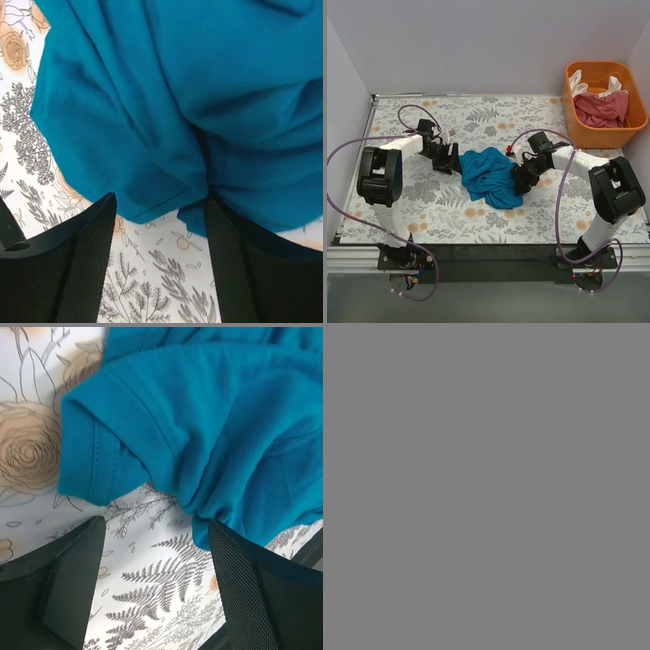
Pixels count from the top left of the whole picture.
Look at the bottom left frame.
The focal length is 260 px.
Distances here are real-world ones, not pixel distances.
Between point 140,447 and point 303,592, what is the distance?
86 millimetres

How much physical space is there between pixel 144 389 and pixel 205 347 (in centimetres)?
3.1

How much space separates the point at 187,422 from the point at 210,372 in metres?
0.02

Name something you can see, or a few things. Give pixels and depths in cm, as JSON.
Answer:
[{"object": "stitched sleeve cuff", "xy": [91, 455], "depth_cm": 11.1}]

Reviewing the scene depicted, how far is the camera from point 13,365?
0.10m

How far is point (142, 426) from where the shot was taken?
0.11 metres

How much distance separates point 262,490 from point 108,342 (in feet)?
0.37

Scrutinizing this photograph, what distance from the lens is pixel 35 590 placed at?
0.07m

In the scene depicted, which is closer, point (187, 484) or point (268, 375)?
point (268, 375)

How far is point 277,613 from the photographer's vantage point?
62mm

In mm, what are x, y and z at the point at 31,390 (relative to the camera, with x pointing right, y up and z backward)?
(-51, 38, -102)

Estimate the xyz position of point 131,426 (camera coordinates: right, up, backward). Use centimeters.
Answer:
(-1.3, 2.6, -11.1)

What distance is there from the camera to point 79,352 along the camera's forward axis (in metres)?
0.11

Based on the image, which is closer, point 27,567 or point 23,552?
point 27,567

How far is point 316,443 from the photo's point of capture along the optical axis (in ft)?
0.48

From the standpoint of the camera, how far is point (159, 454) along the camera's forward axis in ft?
0.41

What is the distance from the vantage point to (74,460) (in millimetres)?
110

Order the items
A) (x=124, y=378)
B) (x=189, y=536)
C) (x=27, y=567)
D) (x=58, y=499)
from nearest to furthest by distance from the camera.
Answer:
(x=27, y=567) → (x=124, y=378) → (x=58, y=499) → (x=189, y=536)
